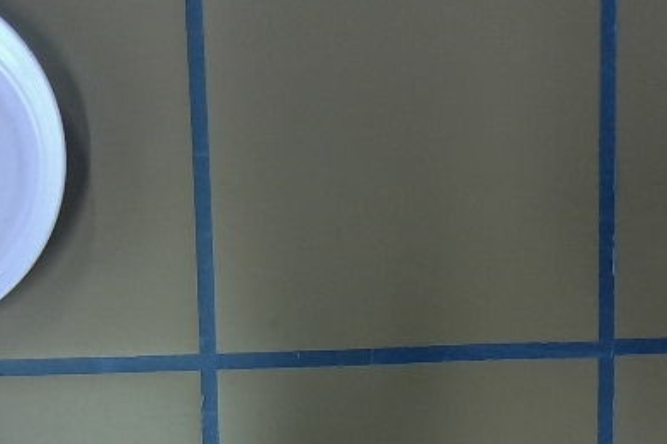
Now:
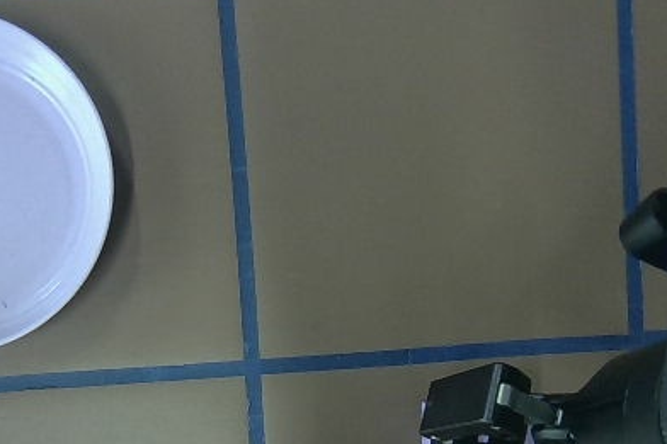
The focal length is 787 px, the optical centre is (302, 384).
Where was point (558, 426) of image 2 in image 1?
moved
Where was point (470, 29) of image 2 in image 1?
[446, 17]
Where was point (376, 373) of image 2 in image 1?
[336, 372]
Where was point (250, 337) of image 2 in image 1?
[207, 331]
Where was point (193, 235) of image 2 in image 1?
[149, 222]
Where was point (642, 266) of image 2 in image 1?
[615, 270]
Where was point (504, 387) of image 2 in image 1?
moved
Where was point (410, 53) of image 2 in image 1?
[383, 40]
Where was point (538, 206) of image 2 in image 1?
[510, 205]
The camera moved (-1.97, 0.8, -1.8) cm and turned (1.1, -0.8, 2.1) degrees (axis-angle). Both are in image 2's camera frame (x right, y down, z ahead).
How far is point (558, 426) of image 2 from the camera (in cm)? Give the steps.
In image 1: it moved, so can't triangulate
Depth ≈ 34.9 cm
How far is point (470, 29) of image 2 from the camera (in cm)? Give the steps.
In image 1: (446, 17)
Lens distortion: small
Without the rotation = (446, 17) rotated by (-1.1, 0.8, -2.1) degrees = (443, 29)
Parallax in x = 443 - 470 = -27 px
Pixels from centre = 443 - 302 = 141 px
Depth = (focal length * move right - pixels from centre * move ahead) / parallax = (787 * (-1.97) - 141 * (-1.8)) / (-27) = (-1550.39 - (-253.8)) / (-27) = -1296.59 / (-27) = 48.0 cm
